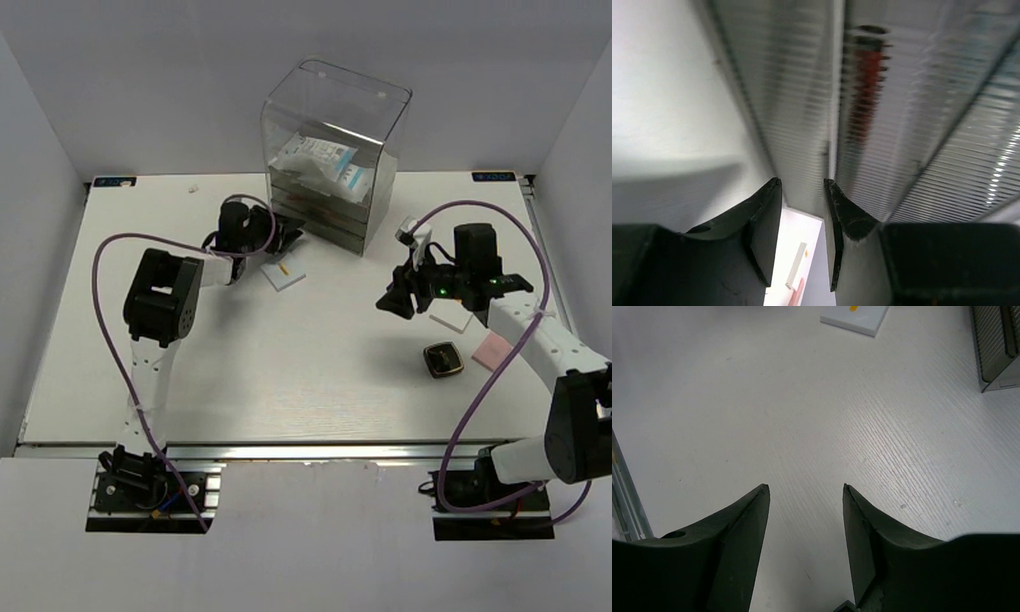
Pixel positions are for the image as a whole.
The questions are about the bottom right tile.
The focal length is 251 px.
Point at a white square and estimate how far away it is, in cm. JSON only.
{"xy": [857, 319], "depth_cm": 30.7}
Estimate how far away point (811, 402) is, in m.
0.310
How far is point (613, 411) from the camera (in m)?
0.370
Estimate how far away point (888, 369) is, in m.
0.297
